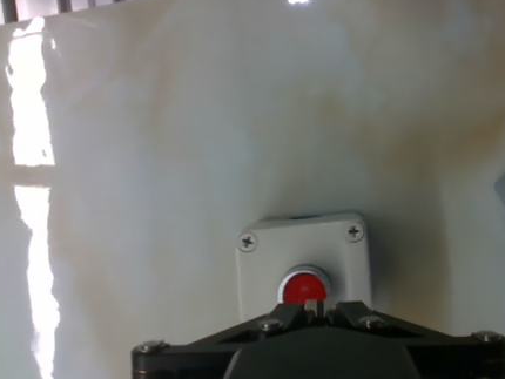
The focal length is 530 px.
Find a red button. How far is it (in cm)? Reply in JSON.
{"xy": [304, 286], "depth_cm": 27.8}
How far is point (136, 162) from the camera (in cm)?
37.7
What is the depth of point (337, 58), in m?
0.38
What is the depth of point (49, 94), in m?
0.38
